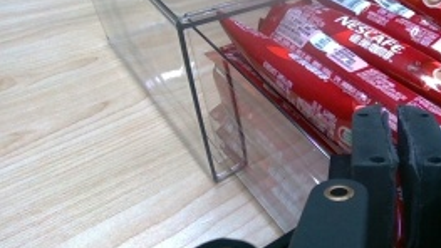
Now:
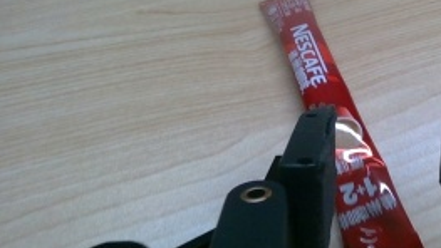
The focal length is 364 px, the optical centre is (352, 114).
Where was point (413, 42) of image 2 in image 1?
out of view
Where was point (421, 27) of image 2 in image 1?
out of view
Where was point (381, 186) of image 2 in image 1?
out of view
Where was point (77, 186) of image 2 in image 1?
out of view
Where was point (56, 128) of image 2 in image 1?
out of view
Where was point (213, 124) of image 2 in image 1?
out of view
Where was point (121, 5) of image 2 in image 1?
out of view
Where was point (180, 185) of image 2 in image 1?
out of view
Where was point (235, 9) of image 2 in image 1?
out of view
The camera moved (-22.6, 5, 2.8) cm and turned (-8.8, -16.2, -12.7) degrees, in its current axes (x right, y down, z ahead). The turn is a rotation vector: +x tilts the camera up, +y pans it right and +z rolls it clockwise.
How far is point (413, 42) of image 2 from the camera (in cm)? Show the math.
Same point in image 1: out of view, so can't triangulate
Estimated depth ~ 19.0 cm
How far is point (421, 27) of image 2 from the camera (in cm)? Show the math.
Same point in image 1: out of view, so can't triangulate
Estimated depth ~ 19.7 cm
